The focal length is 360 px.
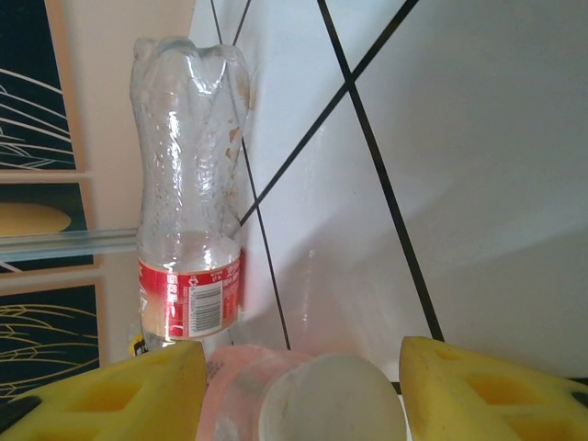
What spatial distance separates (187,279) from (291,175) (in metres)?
0.074

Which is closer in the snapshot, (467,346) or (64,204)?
(467,346)

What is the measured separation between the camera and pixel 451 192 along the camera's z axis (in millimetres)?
91

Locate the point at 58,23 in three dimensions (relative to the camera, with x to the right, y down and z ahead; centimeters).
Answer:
(-21.6, -18.4, 32.9)

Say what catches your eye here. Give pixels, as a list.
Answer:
- clear red-labelled bottle (188,231)

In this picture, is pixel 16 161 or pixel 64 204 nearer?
pixel 16 161

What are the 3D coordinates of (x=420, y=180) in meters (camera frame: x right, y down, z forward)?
(0.035, -0.012, 0.100)

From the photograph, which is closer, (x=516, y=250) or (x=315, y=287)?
(x=516, y=250)

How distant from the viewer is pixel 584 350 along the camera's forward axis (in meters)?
0.067

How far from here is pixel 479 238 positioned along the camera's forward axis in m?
0.085

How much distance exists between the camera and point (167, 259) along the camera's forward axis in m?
0.183

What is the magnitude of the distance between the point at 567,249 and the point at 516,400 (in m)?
0.030

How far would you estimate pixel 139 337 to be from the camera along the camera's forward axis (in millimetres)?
429

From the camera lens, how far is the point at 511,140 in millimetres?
77

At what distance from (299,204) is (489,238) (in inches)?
3.58

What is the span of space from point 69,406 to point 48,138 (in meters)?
0.516

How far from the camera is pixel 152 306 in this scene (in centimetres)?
18.9

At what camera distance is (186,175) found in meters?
0.183
